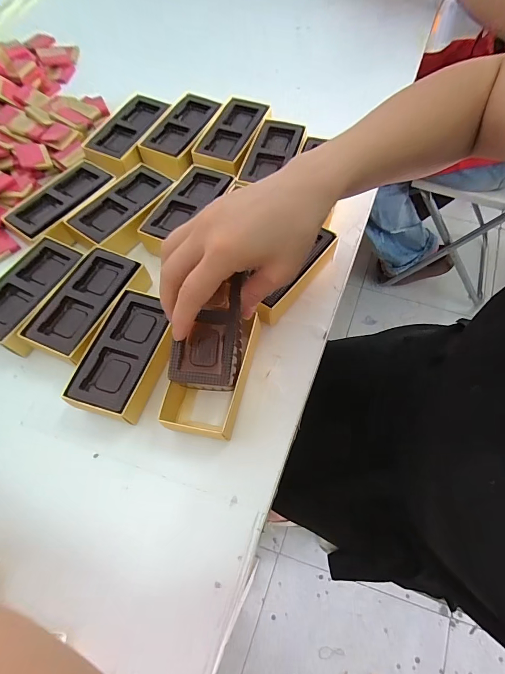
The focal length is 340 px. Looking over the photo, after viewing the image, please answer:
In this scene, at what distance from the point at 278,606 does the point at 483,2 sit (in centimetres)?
125.3

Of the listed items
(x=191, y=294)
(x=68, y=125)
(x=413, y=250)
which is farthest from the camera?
(x=413, y=250)

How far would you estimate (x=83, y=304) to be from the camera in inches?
13.70

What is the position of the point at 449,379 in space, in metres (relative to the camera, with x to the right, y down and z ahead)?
(0.245, 0.054, 0.399)

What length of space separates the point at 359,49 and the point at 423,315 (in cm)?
73.7

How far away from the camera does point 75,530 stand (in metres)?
0.269

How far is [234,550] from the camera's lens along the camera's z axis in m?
0.252

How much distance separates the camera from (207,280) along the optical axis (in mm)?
242

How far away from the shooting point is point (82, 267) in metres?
0.367

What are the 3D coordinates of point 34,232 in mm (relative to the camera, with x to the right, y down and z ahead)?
(-217, -101, 391)

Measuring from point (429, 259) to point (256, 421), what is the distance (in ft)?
3.080

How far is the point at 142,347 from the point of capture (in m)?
0.321

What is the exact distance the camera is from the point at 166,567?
25.0 cm

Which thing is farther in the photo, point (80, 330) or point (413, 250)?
point (413, 250)

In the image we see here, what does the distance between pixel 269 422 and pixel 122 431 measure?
12.9cm

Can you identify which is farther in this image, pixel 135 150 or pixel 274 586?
pixel 274 586

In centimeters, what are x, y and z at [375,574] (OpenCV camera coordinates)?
(15.6, 30.2, 39.0)

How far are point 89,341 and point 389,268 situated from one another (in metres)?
0.989

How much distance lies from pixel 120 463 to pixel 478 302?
1.218 m

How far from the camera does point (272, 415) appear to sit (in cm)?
30.4

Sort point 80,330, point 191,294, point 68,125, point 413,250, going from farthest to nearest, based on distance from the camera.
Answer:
point 413,250, point 68,125, point 80,330, point 191,294

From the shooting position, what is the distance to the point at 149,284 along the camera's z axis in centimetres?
38.3

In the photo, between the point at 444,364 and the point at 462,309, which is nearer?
the point at 444,364
